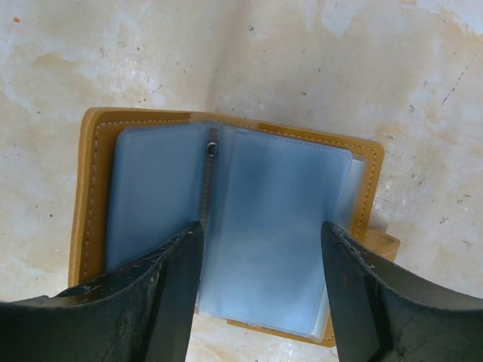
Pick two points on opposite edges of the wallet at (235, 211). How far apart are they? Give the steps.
Actual size ~ 9.6 cm
Opposite edges: (217, 317), (251, 121)
Size in pixels = sqrt((251 - 217)**2 + (317 - 121)**2) = 199 px
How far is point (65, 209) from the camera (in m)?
0.166
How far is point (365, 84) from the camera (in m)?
0.143
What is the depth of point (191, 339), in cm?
17.9
